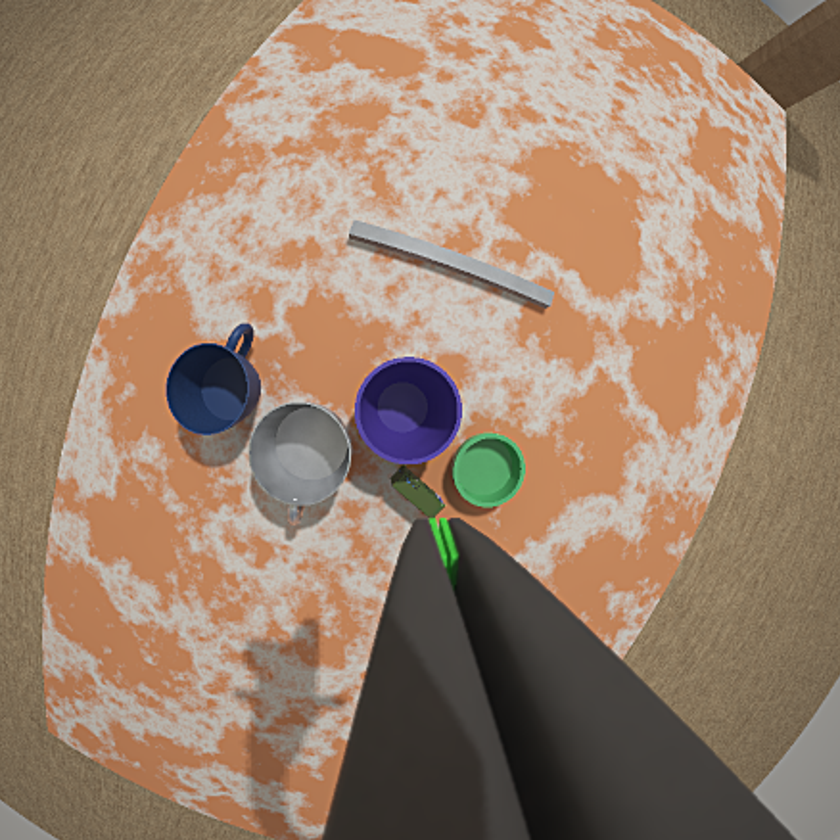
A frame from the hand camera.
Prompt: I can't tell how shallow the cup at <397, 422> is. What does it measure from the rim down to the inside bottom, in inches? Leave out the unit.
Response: 3

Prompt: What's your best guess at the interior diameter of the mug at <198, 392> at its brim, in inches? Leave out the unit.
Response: 3

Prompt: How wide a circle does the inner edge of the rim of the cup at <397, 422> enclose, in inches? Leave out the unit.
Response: 3

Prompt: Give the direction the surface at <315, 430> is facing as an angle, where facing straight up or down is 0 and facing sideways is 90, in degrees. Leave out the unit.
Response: 0

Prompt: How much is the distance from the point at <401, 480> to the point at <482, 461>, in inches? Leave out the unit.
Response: 4

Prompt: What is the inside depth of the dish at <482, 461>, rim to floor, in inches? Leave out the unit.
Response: 1

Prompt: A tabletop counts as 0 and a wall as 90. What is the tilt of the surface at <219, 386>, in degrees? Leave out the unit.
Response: 0

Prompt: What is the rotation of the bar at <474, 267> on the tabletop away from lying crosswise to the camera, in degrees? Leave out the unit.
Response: 19

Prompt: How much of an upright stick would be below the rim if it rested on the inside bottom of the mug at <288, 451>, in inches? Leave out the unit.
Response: 3

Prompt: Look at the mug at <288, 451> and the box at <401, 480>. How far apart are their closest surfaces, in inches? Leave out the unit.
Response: 2

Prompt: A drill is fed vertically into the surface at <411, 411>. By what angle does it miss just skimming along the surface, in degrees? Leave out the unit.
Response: 90

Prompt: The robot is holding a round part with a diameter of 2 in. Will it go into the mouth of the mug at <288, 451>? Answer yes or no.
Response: yes

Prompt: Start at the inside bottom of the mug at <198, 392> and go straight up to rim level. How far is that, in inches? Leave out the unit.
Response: 3

